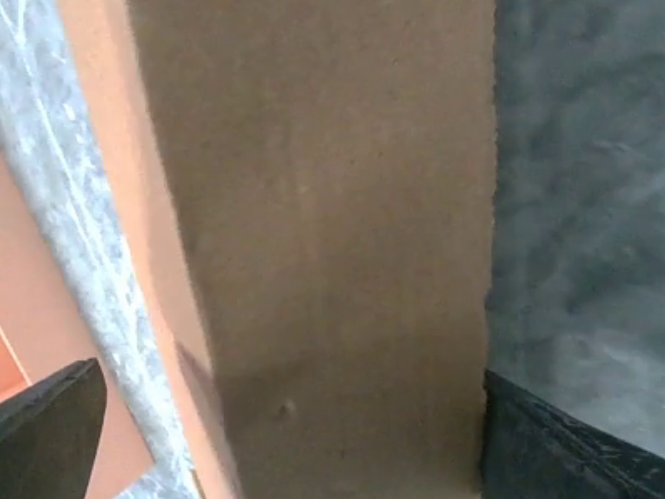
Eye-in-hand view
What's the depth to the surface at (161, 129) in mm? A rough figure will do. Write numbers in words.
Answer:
eighty-two millimetres
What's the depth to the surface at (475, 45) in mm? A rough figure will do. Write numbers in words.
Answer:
eighty-seven millimetres
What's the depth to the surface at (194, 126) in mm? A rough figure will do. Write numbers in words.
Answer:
eighty-three millimetres
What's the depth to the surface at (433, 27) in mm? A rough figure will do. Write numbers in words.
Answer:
eighty-five millimetres
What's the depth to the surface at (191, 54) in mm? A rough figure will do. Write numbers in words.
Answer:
seventy-nine millimetres
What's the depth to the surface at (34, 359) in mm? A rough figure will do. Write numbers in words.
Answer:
three hundred thirty-one millimetres
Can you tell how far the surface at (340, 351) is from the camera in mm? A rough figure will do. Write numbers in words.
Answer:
one hundred six millimetres
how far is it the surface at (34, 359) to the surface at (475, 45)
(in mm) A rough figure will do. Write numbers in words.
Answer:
three hundred eleven millimetres
